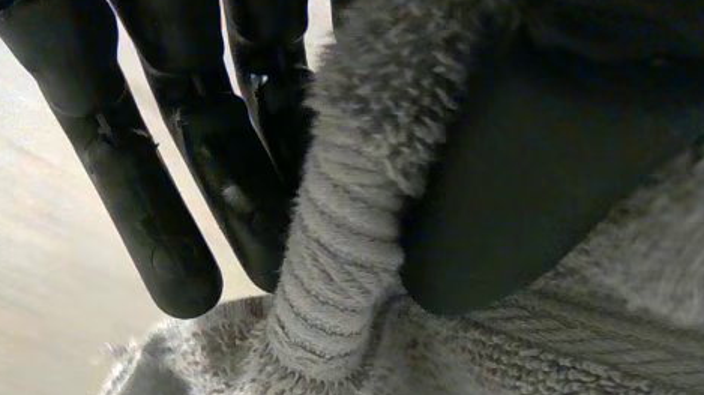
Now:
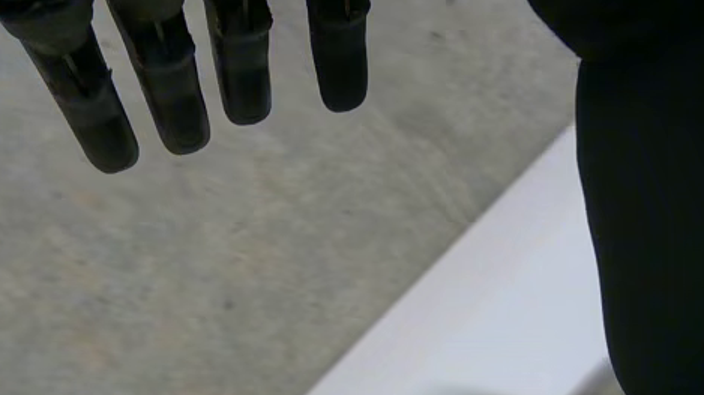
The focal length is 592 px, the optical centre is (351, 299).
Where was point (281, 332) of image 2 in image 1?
out of view
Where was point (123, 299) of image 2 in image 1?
out of view
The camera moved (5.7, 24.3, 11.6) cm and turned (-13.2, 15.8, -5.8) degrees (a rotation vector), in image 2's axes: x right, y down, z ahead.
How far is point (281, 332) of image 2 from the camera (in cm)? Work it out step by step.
Match in image 1: out of view, so can't triangulate
Estimated depth: about 49.5 cm
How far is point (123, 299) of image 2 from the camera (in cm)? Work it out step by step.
Match in image 1: out of view, so can't triangulate
Estimated depth: about 46.1 cm
